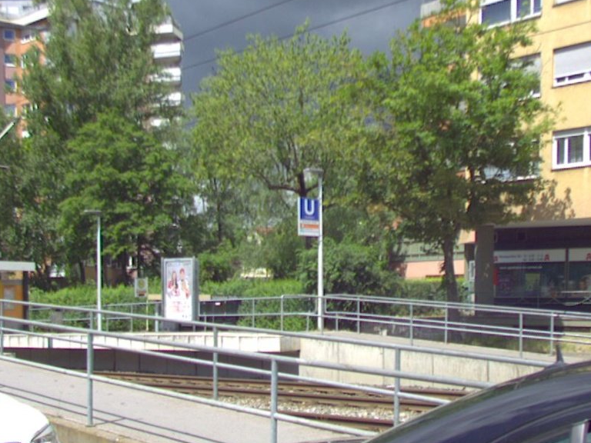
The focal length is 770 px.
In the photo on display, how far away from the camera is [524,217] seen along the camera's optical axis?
24.6m

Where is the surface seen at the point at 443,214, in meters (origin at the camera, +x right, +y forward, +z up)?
(4.67, 24.68, 0.16)

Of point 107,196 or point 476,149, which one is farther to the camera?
point 107,196

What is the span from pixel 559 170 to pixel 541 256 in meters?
4.80

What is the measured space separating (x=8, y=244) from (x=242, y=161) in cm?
2639

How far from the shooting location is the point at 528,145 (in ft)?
79.5

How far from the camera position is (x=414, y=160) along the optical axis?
24.8m

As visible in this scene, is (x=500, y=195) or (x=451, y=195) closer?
(x=500, y=195)

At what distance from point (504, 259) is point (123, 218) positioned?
3203 cm

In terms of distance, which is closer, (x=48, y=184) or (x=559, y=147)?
(x=559, y=147)

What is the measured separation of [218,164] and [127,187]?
16.5m

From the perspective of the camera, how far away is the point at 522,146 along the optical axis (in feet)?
79.2

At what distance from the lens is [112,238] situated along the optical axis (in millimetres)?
49484

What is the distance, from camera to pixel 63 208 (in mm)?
49615

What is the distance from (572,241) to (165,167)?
29029 mm

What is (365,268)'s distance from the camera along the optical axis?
30116mm

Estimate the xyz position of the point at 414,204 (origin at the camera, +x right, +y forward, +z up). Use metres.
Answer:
(3.79, 25.06, 0.51)

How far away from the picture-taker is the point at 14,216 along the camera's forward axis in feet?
188

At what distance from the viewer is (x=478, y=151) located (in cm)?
2477

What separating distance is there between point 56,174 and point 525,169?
4784 centimetres

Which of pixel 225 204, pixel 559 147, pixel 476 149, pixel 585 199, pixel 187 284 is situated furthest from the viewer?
pixel 225 204

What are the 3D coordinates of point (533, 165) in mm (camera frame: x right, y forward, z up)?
(7200, 23894, 1591)

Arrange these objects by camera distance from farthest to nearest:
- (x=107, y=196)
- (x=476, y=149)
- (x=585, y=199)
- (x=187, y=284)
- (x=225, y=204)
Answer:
1. (x=225, y=204)
2. (x=107, y=196)
3. (x=585, y=199)
4. (x=476, y=149)
5. (x=187, y=284)
